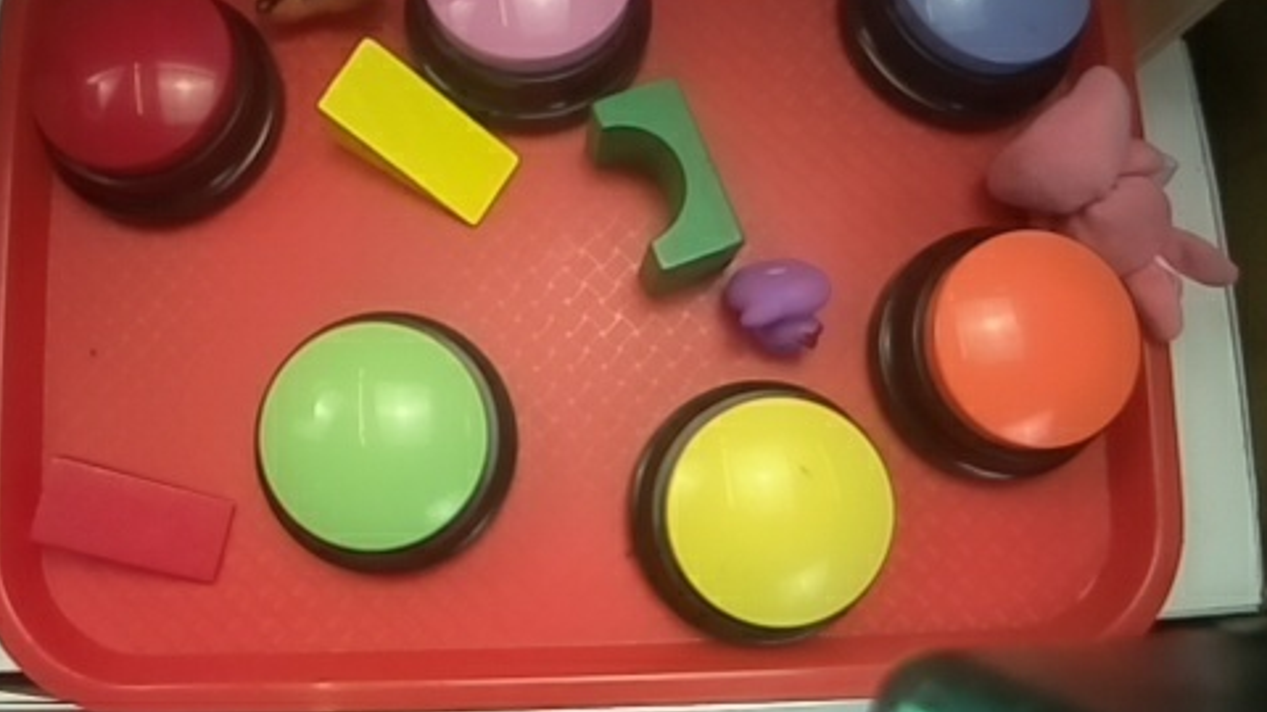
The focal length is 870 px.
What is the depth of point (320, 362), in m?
0.262
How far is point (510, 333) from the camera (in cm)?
29.7
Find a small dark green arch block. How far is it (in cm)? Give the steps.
Position in the image: (671, 196)
Edges: (624, 93), (704, 277)
Span in pixels = √((704 - 624)² + (277 - 93)²) = 201 px
True span ≈ 6.3 cm
Depth = focal length · true span / span in pixels = 870 · 6.3 / 201 = 27.3 cm
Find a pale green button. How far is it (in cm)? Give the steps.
Position in the image: (378, 439)
Edges: (257, 443), (513, 443)
Span in pixels = 513 - 257 = 256 px
True span ≈ 7.9 cm
Depth = focal length · true span / span in pixels = 870 · 7.9 / 256 = 26.8 cm
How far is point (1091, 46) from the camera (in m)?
0.294
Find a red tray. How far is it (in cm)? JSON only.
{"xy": [542, 613], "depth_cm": 29.0}
